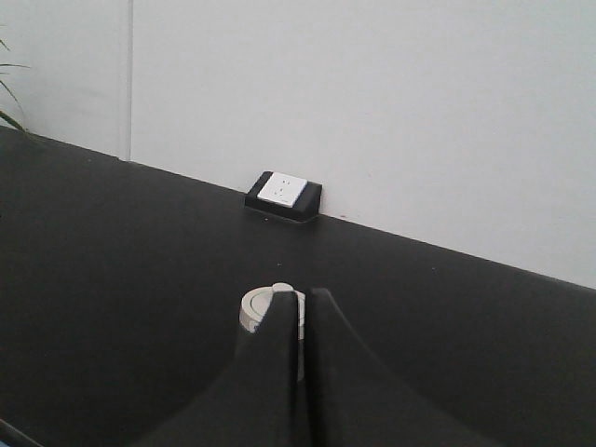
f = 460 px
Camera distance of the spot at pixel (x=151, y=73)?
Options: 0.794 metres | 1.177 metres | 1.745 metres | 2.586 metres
1.177 metres
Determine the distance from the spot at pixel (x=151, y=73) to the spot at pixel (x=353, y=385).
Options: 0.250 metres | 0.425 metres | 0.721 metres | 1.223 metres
1.223 metres
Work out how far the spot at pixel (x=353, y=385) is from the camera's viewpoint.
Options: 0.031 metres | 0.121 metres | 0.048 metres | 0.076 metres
0.076 metres
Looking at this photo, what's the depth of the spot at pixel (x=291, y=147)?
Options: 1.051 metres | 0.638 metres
1.051 metres
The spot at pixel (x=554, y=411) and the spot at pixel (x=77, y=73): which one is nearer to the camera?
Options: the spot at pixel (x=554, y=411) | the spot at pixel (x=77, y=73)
the spot at pixel (x=554, y=411)
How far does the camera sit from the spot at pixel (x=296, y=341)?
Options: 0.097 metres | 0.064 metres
0.097 metres
